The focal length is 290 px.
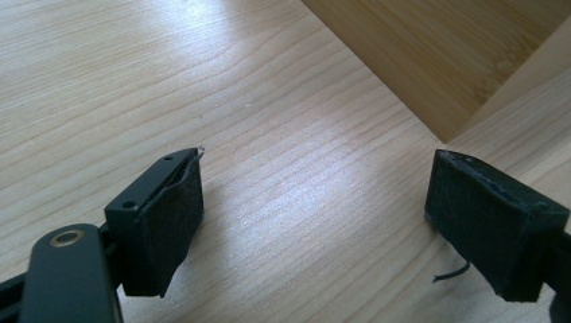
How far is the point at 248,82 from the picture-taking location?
0.13m

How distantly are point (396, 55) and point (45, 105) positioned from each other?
0.481 ft

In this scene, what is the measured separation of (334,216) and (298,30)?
9.4 cm

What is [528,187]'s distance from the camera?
64mm

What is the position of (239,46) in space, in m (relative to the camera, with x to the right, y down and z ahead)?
(-0.021, -0.054, 0.138)

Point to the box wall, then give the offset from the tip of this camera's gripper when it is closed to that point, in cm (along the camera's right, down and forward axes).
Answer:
(432, 55), offset (4.0, -4.2, -1.4)

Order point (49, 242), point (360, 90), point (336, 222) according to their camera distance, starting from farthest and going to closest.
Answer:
point (360, 90), point (336, 222), point (49, 242)

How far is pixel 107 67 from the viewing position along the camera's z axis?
0.435ft

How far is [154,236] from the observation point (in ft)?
0.21

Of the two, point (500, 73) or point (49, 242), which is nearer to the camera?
point (49, 242)

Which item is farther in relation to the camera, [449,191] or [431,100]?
[431,100]

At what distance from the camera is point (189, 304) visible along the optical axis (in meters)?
0.09

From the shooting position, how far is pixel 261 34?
0.14 meters

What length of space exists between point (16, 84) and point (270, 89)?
11.2 cm

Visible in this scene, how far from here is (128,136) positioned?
0.12m

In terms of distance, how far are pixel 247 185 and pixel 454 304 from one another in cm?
7.6

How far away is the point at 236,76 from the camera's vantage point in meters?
0.13

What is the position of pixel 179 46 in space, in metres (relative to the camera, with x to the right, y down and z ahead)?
(-0.050, -0.055, 0.138)
